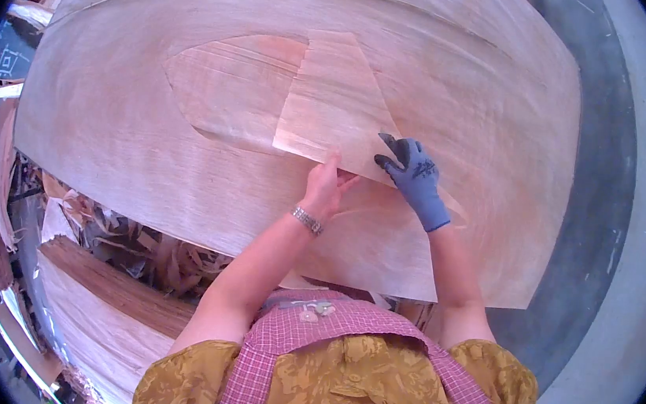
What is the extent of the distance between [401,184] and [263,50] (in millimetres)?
402

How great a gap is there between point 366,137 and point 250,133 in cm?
23.8

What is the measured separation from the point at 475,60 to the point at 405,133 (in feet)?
1.162

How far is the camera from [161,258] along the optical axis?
113.5cm

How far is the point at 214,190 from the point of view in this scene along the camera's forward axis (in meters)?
0.484

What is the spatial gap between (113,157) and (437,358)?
0.772 metres

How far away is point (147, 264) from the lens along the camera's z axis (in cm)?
112.9

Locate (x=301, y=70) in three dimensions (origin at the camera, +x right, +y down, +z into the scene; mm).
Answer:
(-46, -273, 451)

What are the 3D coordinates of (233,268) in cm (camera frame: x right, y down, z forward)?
(-13.5, 10.0, 33.8)

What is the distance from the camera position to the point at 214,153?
46.3 cm

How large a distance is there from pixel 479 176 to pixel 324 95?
1.494 feet

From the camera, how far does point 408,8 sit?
0.475 m

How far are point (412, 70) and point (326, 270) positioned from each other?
51.7 centimetres

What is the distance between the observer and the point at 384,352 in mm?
202

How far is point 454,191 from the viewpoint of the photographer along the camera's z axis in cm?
54.9

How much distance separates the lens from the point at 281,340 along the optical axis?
0.224 meters

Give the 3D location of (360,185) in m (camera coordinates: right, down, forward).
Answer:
(0.079, -0.036, 0.515)

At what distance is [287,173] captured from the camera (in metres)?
0.500
